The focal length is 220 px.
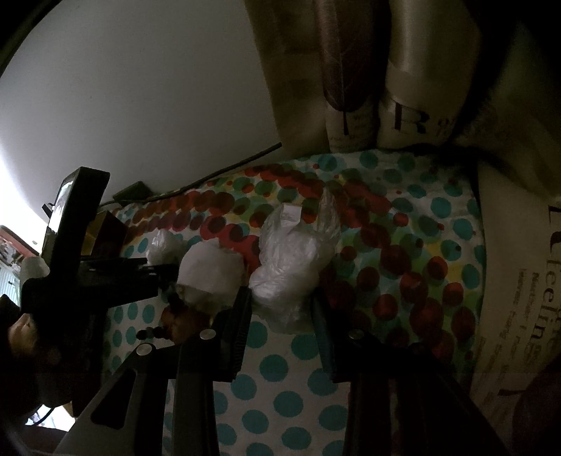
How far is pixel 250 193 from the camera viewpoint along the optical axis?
0.858 feet

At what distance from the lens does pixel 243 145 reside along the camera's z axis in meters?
0.262

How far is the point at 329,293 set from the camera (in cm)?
17.6

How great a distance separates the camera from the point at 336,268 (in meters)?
0.185

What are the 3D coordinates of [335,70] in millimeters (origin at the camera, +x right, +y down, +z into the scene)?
(48, -144, 140)

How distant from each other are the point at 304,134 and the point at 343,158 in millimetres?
54

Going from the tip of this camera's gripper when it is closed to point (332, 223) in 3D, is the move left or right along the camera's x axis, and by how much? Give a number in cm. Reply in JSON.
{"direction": "right", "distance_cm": 3.2}

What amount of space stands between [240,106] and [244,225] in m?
0.142

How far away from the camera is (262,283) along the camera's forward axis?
113mm

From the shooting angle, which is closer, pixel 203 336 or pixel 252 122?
pixel 203 336

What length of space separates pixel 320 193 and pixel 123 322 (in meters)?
0.301

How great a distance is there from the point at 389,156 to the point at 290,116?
0.421 ft

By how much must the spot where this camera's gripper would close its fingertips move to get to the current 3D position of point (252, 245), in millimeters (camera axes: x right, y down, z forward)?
(-29, -29, 93)

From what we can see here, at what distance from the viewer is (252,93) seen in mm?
203

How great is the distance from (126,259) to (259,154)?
0.675ft

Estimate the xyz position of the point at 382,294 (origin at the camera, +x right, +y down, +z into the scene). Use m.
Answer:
(0.085, 0.047, 0.161)

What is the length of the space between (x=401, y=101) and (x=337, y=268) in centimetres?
16.1

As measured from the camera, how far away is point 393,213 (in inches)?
7.70

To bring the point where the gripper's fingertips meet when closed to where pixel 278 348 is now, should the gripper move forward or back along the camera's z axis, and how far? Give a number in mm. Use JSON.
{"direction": "forward", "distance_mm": 35}

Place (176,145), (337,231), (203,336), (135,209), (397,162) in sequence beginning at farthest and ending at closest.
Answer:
1. (135,209)
2. (176,145)
3. (397,162)
4. (337,231)
5. (203,336)

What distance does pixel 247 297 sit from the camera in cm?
10.5

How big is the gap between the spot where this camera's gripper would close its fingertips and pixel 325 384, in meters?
0.086

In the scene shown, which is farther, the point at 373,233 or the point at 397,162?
the point at 397,162

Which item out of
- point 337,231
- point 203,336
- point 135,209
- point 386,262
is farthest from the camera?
point 135,209

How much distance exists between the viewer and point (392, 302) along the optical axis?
155 mm

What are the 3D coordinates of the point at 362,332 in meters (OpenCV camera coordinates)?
(0.033, 0.038, 0.076)
